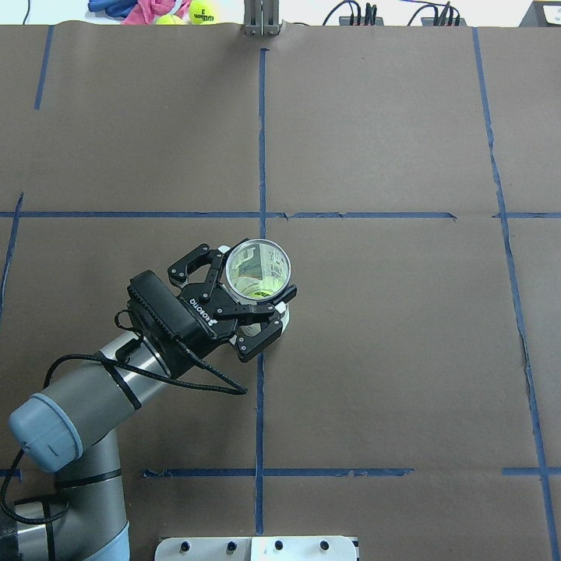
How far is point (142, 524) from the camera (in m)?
0.73
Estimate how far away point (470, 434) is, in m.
0.78
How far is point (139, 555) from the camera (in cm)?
71.6
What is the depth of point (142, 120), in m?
0.97
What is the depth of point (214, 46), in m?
1.02
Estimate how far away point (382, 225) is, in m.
0.89
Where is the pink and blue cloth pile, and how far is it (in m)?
(132, 12), 1.159 m
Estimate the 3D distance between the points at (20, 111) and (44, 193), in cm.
18.5
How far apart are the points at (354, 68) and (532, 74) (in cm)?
32.7
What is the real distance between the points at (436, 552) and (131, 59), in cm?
95.9
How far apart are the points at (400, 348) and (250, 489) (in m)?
0.30
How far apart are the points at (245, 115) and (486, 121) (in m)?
0.43
